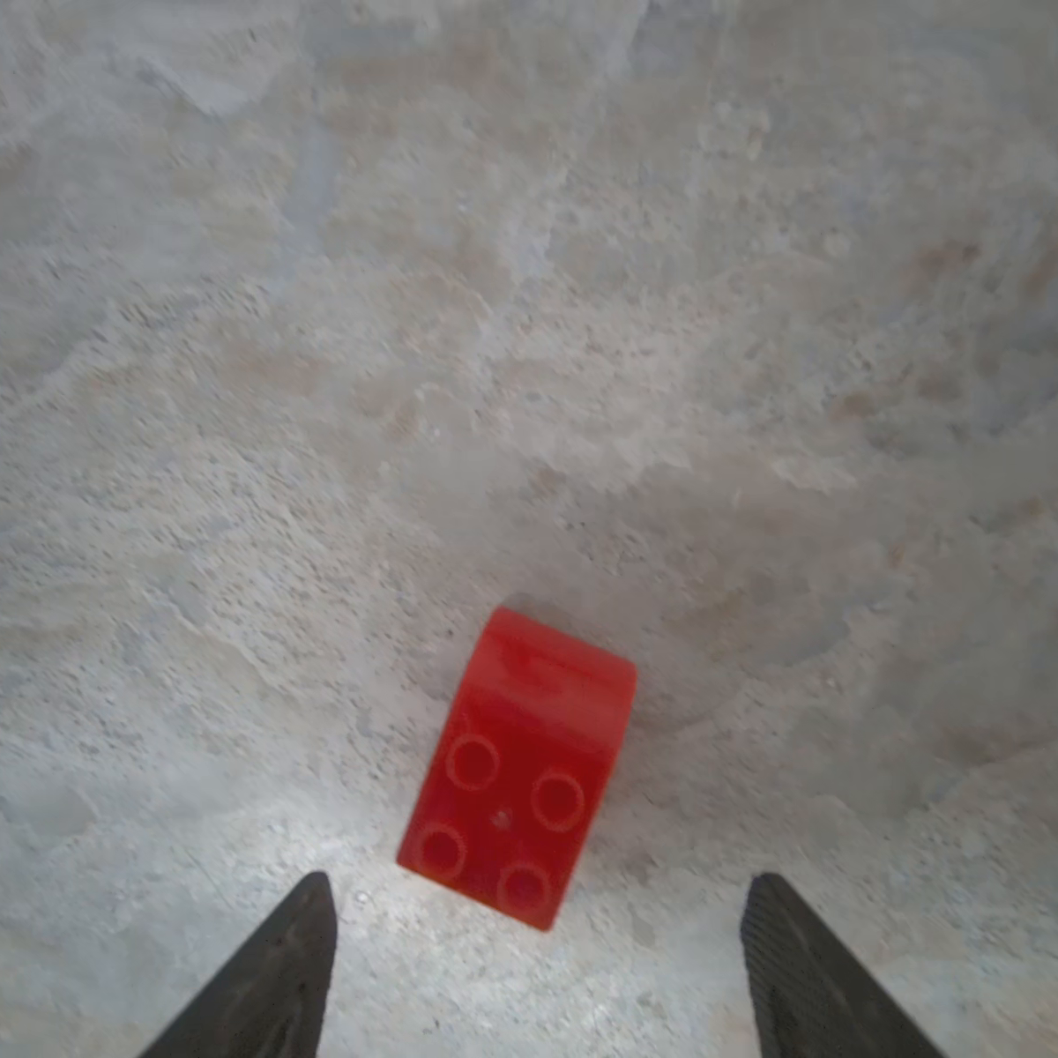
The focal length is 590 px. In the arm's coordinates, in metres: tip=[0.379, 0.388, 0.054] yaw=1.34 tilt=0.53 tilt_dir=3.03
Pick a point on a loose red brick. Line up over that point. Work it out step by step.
Loose red brick: pixel (516, 769)
Going straight down, the gripper lands at: (550, 864)
Error right in the picture ≈ -0.007 m
Error up in the picture ≈ 0.016 m
Picture right, in the arm's axes = (cos(yaw), sin(yaw)) = (cos(1.34), sin(1.34)) = (0.229, 0.973)
Picture up, in the arm's axes = (-sin(yaw), cos(yaw)) = (-0.973, 0.229)
Move = error right × picture right + error up × picture up = -0.007 × (0.229, 0.973) + 0.016 × (-0.973, 0.229) = (-0.017, -0.003) m
Goal = tip + move = (0.379, 0.388) + (-0.017, -0.003) = (0.362, 0.385) m
Distance to move = √((-0.017)² + (-0.003)²) = 0.017 m
Lined up before the move (within 0.02 m)? 0.017 < 0.02, so yes
